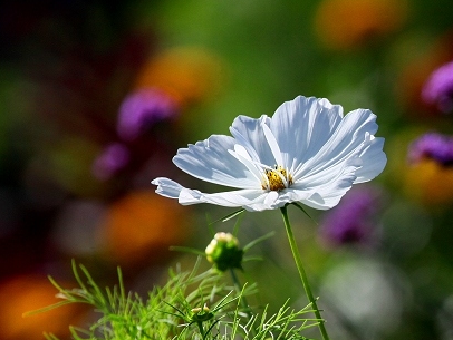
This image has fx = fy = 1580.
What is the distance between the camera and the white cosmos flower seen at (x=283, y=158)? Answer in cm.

~44.0 centimeters.

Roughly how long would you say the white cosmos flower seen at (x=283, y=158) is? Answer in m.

~0.065 meters.

